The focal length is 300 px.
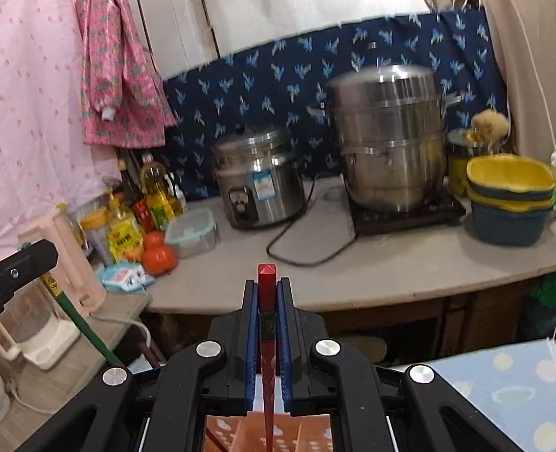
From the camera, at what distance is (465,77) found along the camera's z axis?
2.411 feet

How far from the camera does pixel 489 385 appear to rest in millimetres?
308

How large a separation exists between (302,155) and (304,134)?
8.0 centimetres

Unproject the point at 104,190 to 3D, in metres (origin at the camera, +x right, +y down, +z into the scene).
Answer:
(-0.631, -0.124, 0.971)

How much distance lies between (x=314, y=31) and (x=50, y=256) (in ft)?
3.159

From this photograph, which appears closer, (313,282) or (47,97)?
(313,282)

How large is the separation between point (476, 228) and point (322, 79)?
25.56 inches

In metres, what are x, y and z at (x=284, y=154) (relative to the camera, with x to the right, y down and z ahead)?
(0.018, -0.194, 0.809)

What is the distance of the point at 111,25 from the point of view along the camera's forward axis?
756 mm

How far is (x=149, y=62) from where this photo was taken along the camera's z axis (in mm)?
882

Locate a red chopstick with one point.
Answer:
[267, 341]

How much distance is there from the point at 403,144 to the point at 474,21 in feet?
2.043

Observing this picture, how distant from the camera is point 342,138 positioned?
2.195 feet

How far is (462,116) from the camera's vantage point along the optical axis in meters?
0.782

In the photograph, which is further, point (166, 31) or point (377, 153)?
point (166, 31)

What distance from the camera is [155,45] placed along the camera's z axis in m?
1.005

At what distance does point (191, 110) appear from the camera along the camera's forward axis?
102.3 centimetres

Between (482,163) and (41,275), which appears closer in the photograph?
(41,275)
